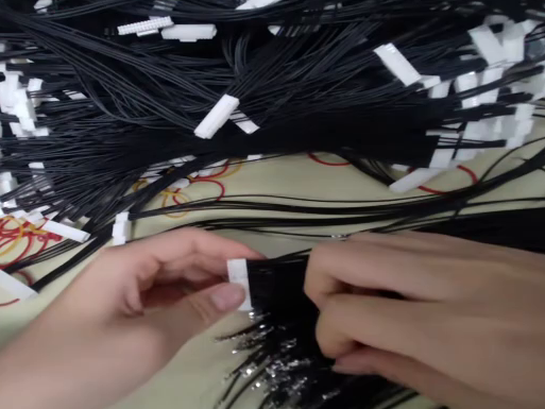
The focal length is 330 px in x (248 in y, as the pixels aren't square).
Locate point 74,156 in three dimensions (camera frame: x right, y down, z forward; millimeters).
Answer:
(-123, -39, 183)

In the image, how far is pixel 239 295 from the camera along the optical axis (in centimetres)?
15.1

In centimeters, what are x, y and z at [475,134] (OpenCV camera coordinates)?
(11.5, -5.7, 22.8)

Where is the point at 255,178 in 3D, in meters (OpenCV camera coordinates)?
(-0.014, -0.025, 0.246)

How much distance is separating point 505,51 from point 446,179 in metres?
0.097

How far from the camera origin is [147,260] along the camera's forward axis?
13.3 cm

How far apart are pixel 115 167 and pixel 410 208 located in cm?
18.4

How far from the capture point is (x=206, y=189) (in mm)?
237

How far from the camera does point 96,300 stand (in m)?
0.116

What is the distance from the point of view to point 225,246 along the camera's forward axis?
0.155m

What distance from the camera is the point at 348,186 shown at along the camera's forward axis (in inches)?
9.37

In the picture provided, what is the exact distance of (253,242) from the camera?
0.666ft

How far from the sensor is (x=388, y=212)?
0.221 meters

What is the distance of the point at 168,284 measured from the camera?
17.0cm

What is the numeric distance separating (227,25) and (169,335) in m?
0.218
